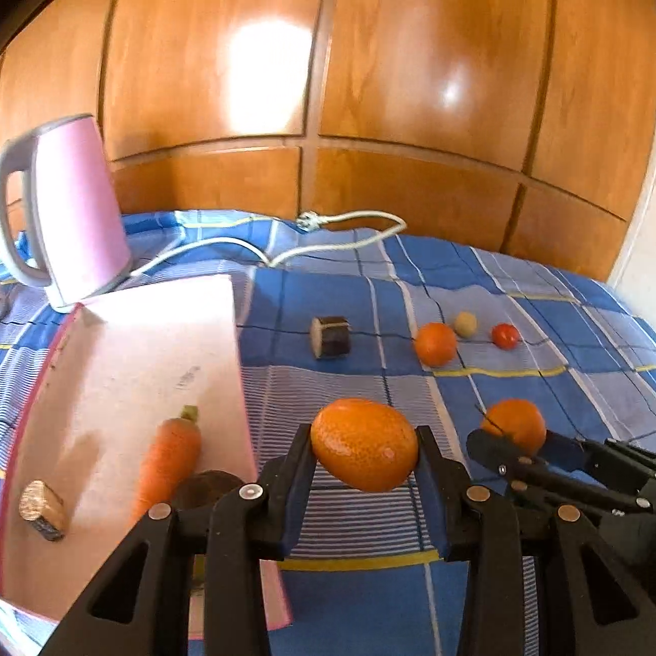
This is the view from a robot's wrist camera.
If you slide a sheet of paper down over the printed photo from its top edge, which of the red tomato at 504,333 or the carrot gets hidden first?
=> the red tomato
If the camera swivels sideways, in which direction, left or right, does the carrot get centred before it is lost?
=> left
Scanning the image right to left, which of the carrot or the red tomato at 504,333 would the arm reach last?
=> the carrot
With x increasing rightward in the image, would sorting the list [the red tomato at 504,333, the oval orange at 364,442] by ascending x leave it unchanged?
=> no
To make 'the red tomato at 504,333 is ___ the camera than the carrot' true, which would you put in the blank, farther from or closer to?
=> farther from
